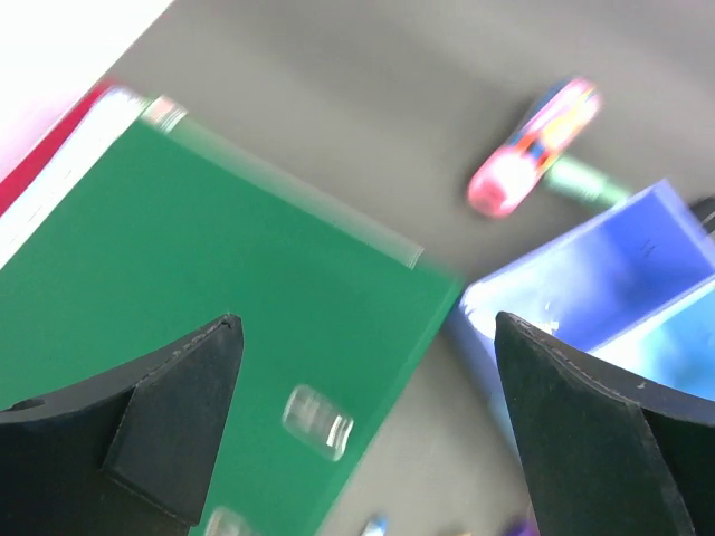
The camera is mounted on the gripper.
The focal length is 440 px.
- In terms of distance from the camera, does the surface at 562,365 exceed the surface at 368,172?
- no
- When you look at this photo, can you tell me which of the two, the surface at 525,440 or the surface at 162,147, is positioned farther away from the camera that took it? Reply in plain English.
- Ranking the surface at 525,440 and the surface at 162,147 by depth, the farther comes out as the surface at 162,147.
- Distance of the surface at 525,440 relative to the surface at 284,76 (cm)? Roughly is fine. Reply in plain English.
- The 3D distance between the surface at 284,76 and the surface at 525,440 comes to 36 cm.
